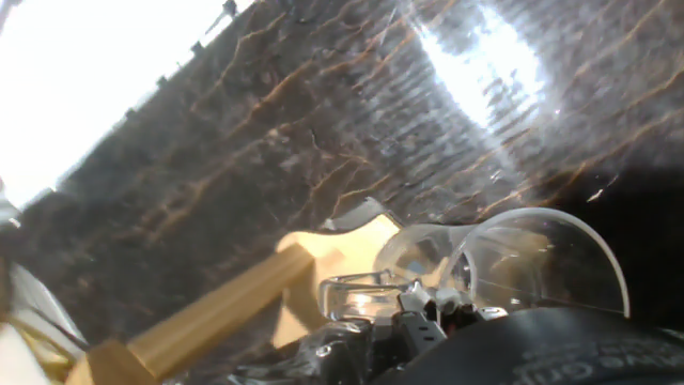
Input: please estimate depth for the point at (519, 160)
(in cm) Round it.
Output: Around 33 centimetres
Input: How far would I have to move to get from the point at (78, 309) to the point at (230, 71) in a straight line? (in cm) Round it.
Output: Around 29 centimetres
Input: Does the gap between the lens and the point at (78, 309) exceed 100 centimetres? Answer yes or no.
Output: No
Input: distance from camera to the point at (164, 289)? (in cm) Round it.
Output: Around 45 centimetres
Input: What distance is there between the point at (260, 197) and the point at (127, 360)? (in cm) Round it.
Output: Around 20 centimetres
Input: the point at (214, 35) or the point at (127, 360) nearer to camera
Output: The point at (127, 360)
Input: Can you tell how far the point at (230, 71) is from the camera? (in cm) Round it.
Output: Around 39 centimetres
Input: How far from the camera would you say the point at (260, 197) is? (in cm) Round it.
Output: Around 40 centimetres
